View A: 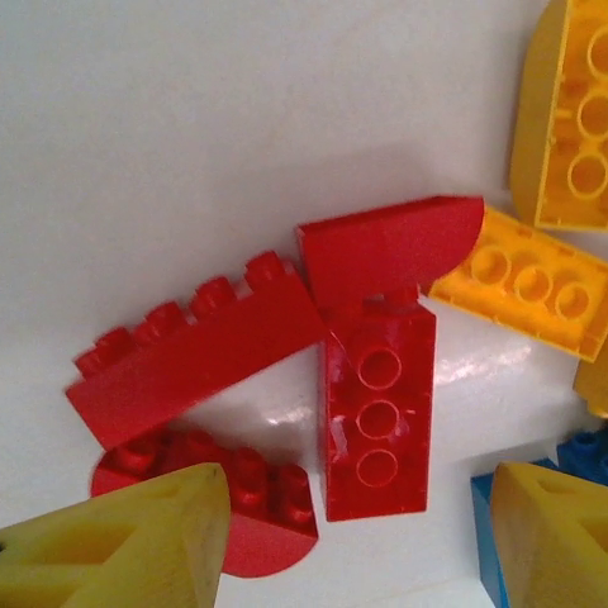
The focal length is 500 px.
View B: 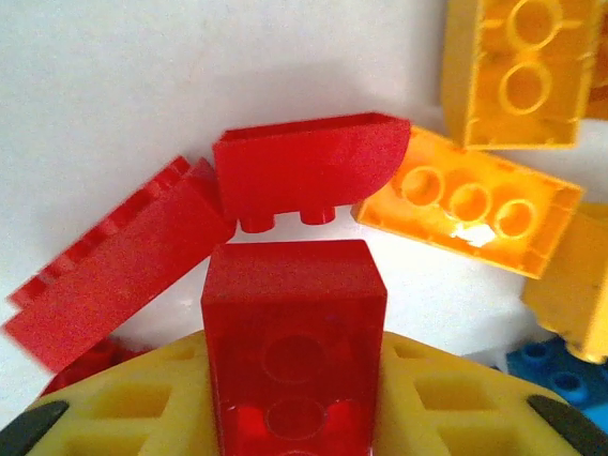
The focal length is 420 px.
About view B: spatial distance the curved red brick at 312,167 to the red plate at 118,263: 54mm
